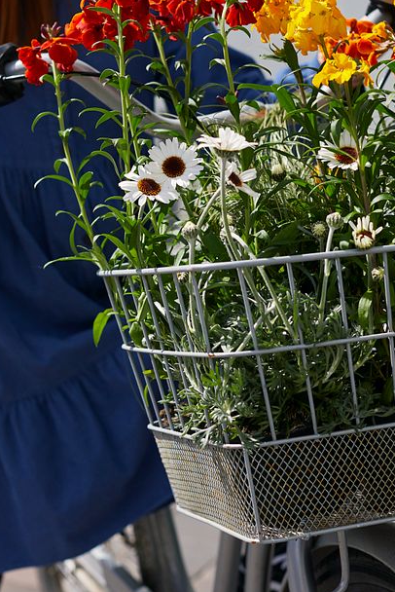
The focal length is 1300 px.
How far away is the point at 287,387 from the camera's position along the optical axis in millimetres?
1263

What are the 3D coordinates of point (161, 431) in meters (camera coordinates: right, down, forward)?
(-0.04, 0.15, 1.42)

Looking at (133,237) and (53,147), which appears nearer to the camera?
(133,237)

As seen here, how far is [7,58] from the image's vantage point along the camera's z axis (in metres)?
1.56

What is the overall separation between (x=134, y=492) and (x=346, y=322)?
98 cm

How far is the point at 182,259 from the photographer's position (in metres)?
1.30

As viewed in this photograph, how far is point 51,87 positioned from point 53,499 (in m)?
0.64

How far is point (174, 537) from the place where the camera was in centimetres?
226

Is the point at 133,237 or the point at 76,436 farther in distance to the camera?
the point at 76,436

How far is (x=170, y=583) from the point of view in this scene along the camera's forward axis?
88.7 inches

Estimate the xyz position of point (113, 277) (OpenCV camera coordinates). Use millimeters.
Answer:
(-88, -19, 1359)

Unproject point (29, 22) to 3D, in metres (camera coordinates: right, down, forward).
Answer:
(-0.26, -0.43, 2.01)

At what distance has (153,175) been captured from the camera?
1.24 m

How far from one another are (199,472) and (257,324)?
22cm

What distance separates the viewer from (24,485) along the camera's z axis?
6.68 feet

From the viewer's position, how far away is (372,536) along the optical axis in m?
1.53

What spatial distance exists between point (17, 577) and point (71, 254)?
68.3 inches

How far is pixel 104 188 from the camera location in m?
1.98

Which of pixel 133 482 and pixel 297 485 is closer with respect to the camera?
pixel 297 485

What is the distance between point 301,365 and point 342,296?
3.0 inches

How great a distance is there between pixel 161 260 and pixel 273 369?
0.17 metres
